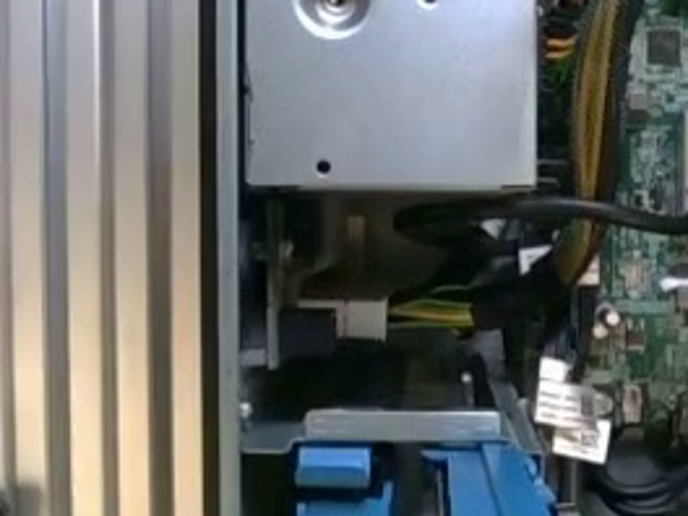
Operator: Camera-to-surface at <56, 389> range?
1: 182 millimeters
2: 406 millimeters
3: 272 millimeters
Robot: 2
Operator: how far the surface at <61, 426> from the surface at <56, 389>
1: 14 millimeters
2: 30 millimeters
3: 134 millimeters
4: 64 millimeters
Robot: 1
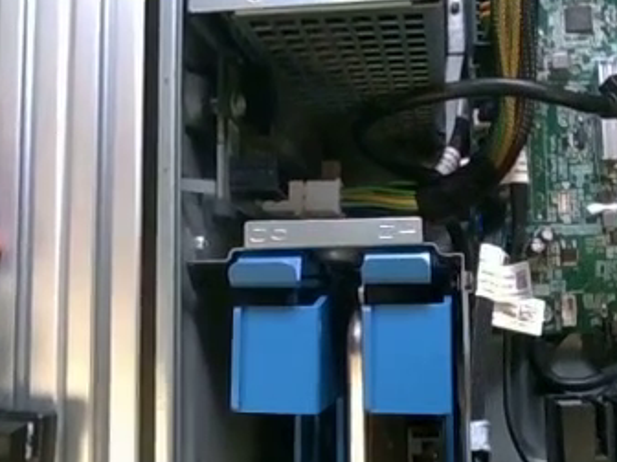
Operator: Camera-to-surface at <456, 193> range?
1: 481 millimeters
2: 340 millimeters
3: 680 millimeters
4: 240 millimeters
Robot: 4
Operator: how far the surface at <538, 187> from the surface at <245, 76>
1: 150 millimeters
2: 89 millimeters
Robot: 1
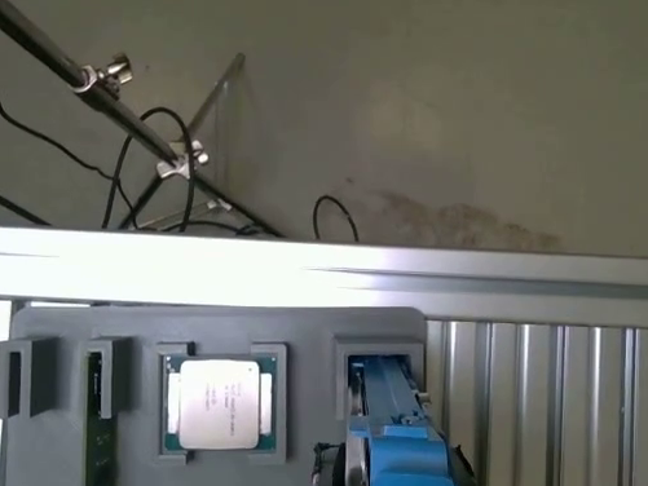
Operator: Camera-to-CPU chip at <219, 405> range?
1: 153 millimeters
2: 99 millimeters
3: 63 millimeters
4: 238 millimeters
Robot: 4
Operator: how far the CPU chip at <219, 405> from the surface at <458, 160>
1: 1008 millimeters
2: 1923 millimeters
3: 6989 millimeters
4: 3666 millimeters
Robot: 1
